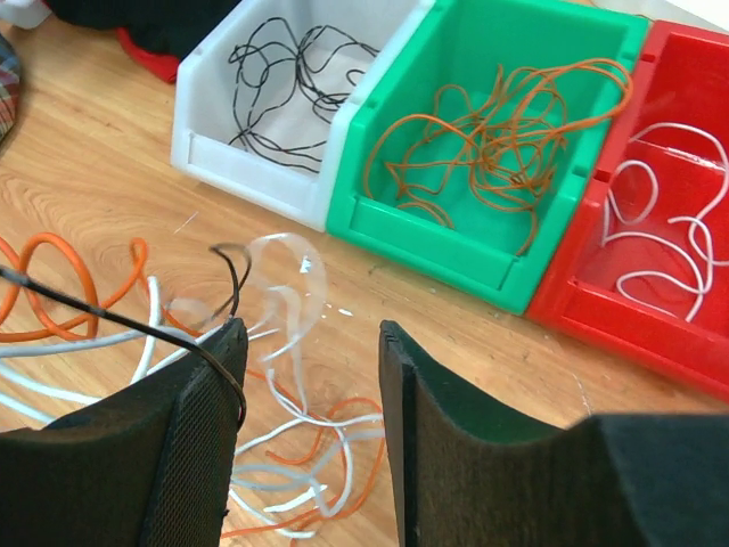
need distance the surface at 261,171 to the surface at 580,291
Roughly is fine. 7 inches
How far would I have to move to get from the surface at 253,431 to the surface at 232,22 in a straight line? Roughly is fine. 10 inches
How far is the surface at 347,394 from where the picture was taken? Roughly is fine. 11 inches
